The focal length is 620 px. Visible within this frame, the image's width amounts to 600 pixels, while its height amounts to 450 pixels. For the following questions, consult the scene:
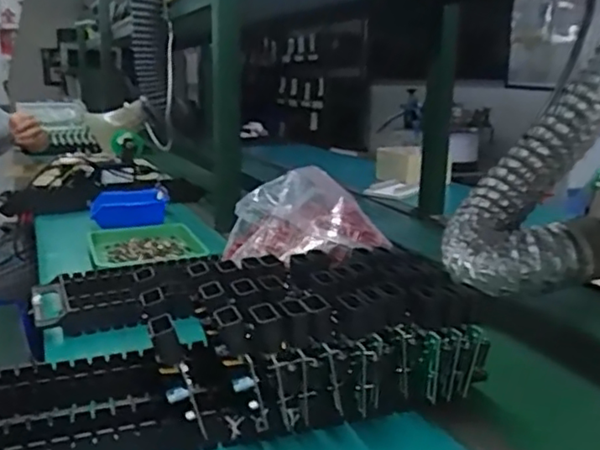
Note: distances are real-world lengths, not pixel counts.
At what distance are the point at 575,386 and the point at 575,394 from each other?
1.2 centimetres

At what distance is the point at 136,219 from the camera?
1081mm

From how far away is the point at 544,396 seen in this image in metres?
0.59

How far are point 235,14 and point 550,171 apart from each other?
63.4 cm

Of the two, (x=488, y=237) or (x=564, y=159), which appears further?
(x=564, y=159)

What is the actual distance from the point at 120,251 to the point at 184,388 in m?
0.57

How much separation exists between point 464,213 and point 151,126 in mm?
1124

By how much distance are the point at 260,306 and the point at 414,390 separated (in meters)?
0.16

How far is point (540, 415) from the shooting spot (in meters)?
0.57

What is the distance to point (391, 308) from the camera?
1.686 feet

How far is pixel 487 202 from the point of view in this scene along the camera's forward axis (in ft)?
2.62

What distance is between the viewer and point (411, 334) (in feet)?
1.70

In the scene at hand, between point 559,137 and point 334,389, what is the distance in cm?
51.7

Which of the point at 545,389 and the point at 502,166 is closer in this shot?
the point at 545,389

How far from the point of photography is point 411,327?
0.52 meters

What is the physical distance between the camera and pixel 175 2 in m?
1.57

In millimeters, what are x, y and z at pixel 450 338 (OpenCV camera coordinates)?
(123, 93, 511)

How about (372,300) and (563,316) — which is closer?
(372,300)

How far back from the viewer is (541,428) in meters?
0.56

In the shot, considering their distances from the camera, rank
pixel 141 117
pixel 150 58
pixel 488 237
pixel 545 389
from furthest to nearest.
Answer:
pixel 141 117, pixel 150 58, pixel 488 237, pixel 545 389

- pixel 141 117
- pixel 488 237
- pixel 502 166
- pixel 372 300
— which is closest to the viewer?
pixel 372 300

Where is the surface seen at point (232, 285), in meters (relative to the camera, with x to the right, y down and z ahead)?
(-0.057, 0.051, 0.533)

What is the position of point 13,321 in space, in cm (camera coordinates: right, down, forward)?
(-74.1, 25.0, 161.2)
